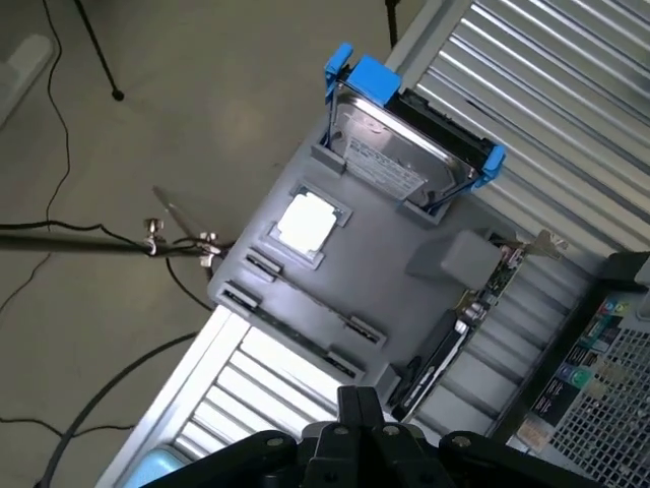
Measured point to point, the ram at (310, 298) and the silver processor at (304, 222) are 68 mm apart.
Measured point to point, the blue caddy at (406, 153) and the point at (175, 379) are 291 mm apart.
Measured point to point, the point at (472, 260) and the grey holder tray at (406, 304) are 142 mm apart.
